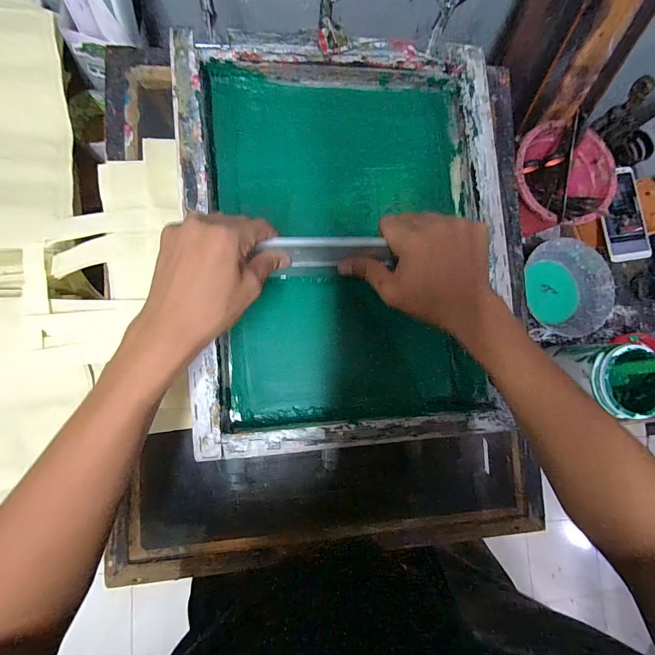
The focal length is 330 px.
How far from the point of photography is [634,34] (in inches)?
17.98

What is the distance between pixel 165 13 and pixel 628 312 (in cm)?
87.4

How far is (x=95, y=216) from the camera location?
1.211 feet

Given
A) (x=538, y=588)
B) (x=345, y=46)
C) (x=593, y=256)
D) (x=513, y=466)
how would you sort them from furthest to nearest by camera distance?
(x=538, y=588)
(x=593, y=256)
(x=513, y=466)
(x=345, y=46)

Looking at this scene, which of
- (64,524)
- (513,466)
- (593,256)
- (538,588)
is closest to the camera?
(64,524)

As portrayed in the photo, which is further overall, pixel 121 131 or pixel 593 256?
pixel 593 256

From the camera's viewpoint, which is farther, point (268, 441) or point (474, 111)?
point (474, 111)

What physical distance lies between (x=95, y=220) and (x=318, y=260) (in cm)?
25.6

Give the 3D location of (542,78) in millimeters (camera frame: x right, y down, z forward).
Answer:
(321, -372, 493)

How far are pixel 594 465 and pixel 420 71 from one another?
0.444m

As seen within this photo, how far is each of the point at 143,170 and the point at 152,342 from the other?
0.239m

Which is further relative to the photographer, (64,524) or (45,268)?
(45,268)

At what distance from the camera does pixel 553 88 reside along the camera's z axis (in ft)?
1.634

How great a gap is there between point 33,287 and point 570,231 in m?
0.818

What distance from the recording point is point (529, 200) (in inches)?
18.08

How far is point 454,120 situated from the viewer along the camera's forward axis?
1.359ft

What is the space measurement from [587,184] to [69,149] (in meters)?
0.736

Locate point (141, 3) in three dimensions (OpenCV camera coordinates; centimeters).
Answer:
(-24.4, -42.5, 43.3)

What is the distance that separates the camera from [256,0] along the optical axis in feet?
1.454

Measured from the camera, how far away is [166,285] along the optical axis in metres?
0.233

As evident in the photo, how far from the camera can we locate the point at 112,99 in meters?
0.374

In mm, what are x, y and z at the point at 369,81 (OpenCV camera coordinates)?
(52, -301, 404)

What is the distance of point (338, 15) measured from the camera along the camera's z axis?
0.487 metres
